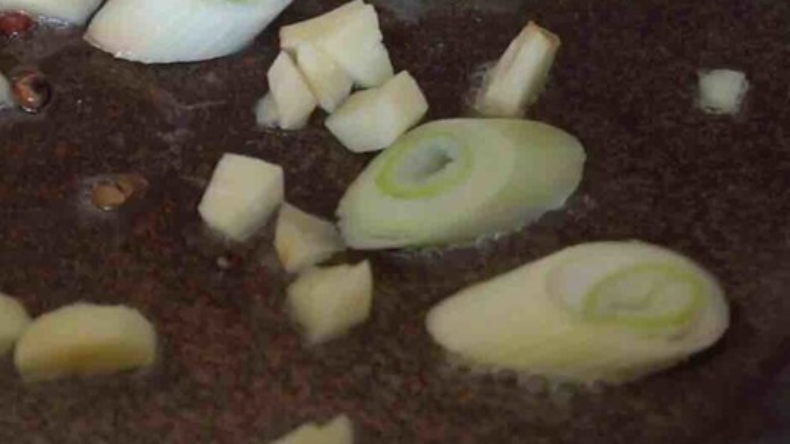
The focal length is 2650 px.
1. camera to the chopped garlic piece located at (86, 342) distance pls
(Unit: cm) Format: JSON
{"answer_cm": 31.8}
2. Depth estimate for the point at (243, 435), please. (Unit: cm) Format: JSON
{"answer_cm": 31.2}
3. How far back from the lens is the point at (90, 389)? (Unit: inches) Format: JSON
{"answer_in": 12.5}
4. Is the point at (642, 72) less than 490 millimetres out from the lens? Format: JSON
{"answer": true}
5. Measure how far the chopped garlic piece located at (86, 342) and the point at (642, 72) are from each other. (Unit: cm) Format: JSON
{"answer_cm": 9.0}
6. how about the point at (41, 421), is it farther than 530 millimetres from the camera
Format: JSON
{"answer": false}
